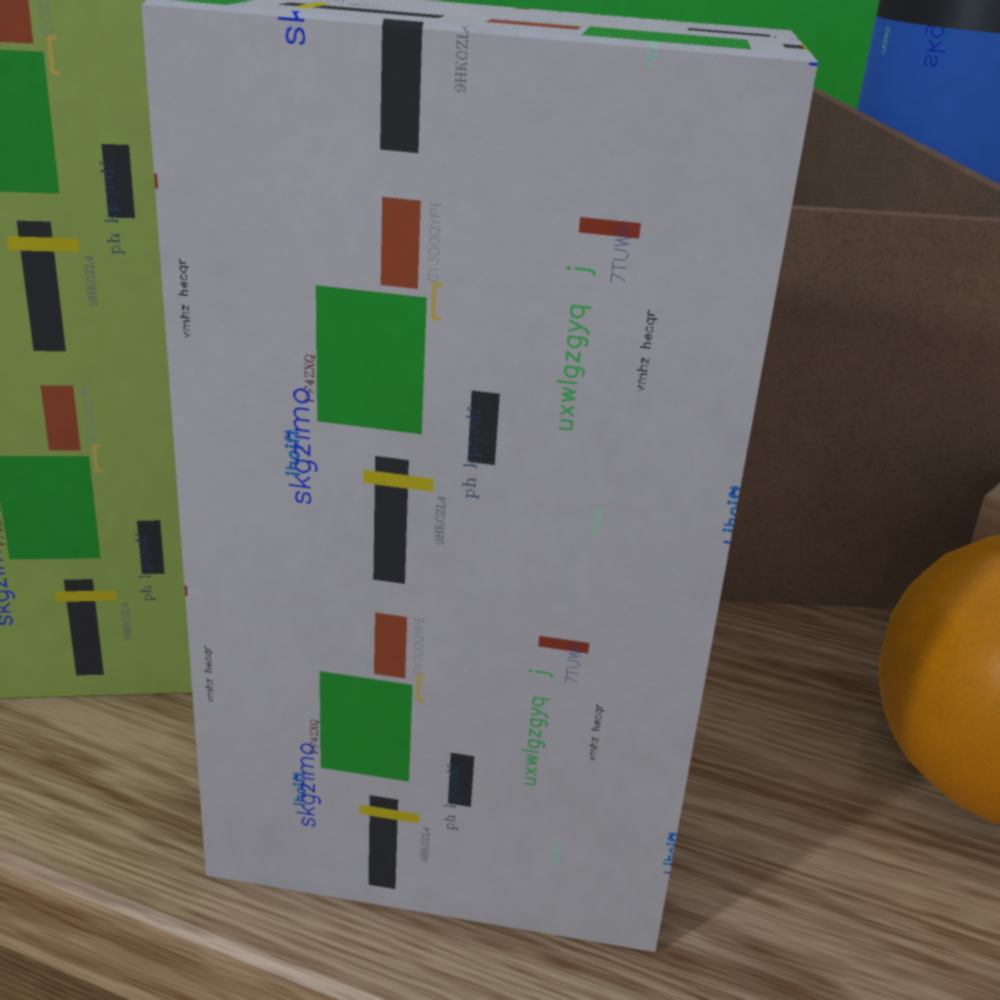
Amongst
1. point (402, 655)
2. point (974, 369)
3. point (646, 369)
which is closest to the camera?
point (646, 369)

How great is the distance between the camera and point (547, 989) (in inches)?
8.61

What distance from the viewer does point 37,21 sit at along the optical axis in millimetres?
215

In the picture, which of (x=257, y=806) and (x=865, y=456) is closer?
(x=257, y=806)

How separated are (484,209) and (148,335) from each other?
0.110 meters

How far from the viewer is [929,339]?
1.018 feet

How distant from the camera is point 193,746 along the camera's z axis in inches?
10.78

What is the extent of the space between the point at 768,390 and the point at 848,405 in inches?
0.93

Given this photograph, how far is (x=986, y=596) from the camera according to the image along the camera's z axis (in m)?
0.246

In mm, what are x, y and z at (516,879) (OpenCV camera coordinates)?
(3, 75, 224)

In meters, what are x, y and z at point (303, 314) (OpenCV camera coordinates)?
(-0.031, -0.029, 0.177)

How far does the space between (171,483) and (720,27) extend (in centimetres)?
15.6

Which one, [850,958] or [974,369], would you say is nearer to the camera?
[850,958]

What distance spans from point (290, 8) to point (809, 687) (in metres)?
0.225

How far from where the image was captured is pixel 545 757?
8.24 inches

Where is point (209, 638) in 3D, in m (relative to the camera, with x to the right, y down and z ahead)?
(-0.053, 0.025, 0.209)

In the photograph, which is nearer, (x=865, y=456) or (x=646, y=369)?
(x=646, y=369)

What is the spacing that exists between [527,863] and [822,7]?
1167mm

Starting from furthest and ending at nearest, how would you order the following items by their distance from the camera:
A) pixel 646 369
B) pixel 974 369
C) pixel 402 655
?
pixel 974 369 > pixel 402 655 > pixel 646 369

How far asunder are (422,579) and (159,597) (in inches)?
4.22

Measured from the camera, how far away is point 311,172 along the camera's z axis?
16.7 cm

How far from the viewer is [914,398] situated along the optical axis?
0.318m

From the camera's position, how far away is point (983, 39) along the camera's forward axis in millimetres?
423
